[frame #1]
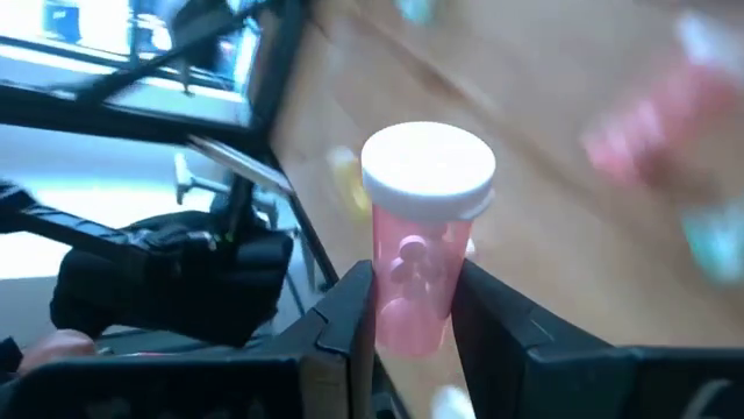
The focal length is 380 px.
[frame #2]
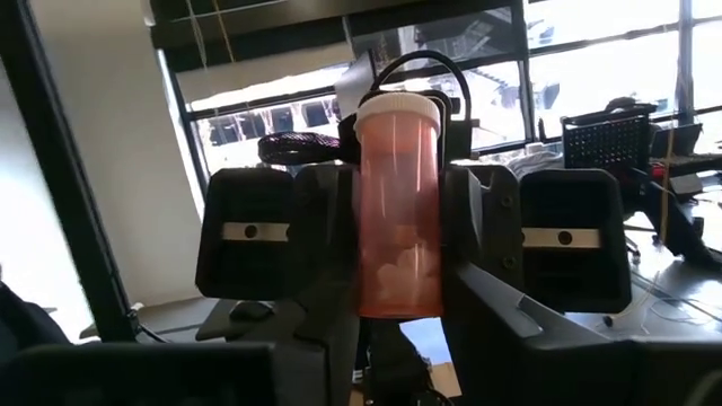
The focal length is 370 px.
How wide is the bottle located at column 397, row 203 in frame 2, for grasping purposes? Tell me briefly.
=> 2.2 cm
